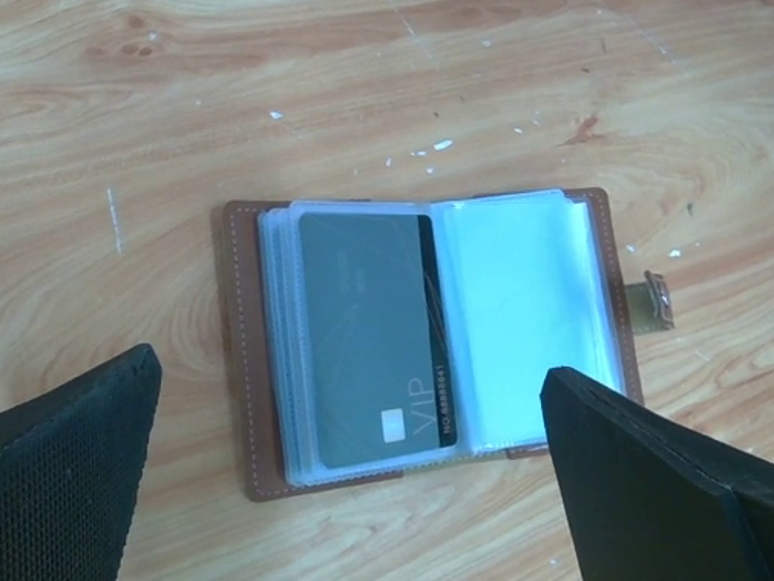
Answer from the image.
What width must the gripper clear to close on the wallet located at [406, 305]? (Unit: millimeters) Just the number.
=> 95
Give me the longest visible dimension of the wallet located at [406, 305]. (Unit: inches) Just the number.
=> 6.6
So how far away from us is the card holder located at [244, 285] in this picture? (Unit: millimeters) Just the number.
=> 230
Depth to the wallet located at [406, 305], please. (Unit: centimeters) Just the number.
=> 23.9
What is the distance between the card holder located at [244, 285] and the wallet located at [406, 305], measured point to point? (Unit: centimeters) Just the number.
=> 5.8
